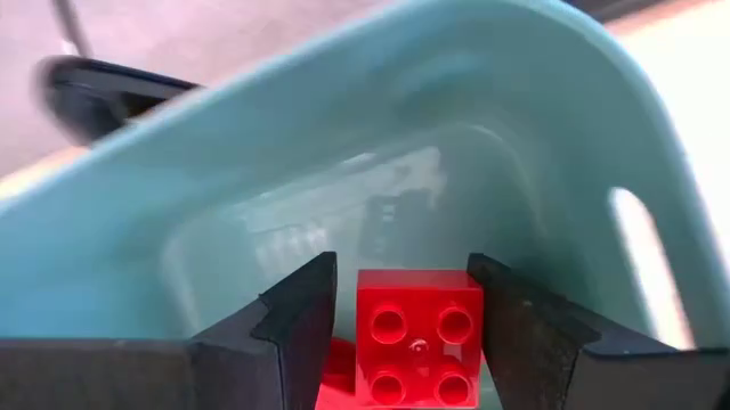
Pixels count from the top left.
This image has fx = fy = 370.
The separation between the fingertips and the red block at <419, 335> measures 0.9 in.
